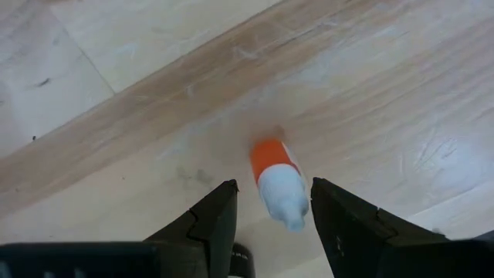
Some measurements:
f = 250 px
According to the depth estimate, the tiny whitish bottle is four inches from the camera.
